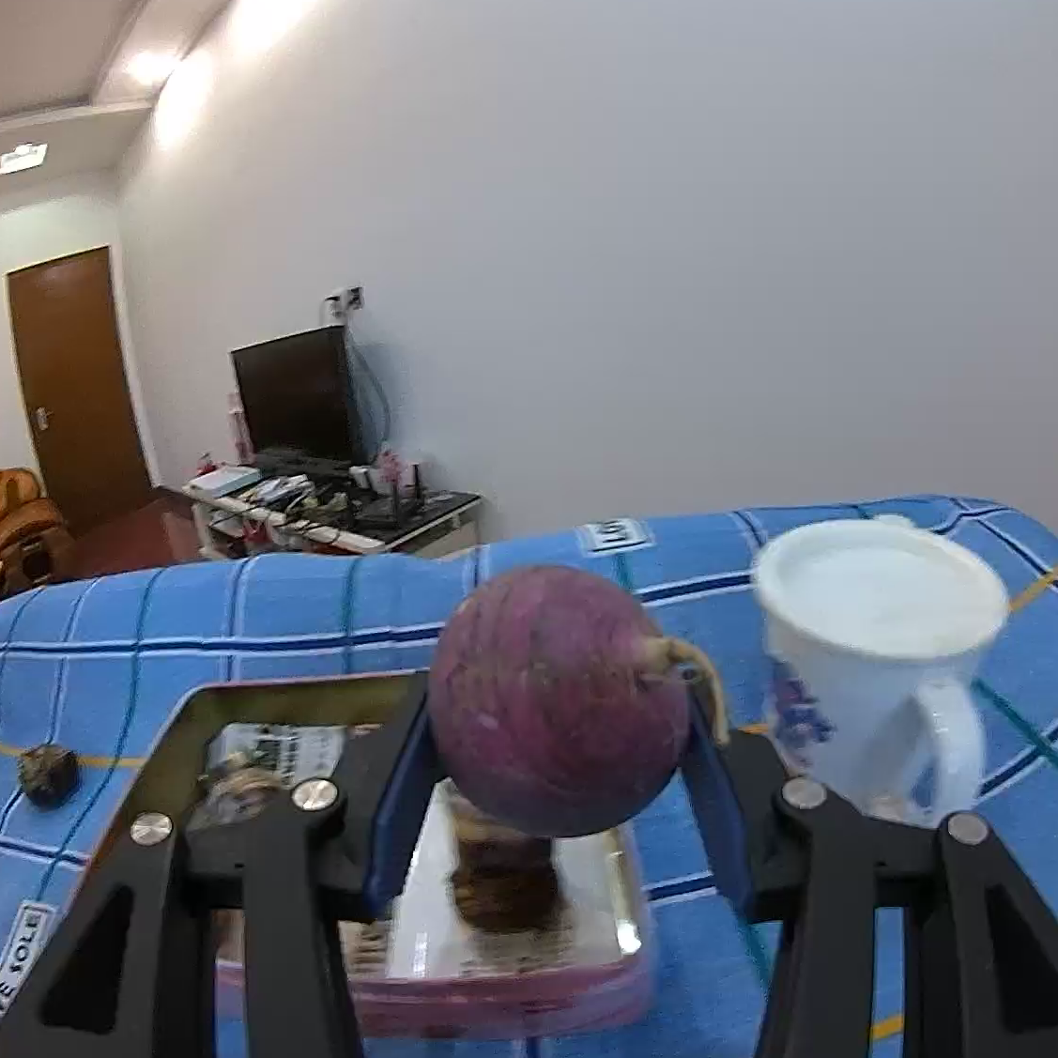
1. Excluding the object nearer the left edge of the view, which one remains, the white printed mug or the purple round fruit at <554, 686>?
the white printed mug
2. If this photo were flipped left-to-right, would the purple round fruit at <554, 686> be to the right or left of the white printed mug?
right
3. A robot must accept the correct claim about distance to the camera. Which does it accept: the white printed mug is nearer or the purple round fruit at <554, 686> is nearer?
the purple round fruit is nearer
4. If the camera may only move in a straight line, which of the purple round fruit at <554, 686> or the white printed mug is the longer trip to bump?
the white printed mug
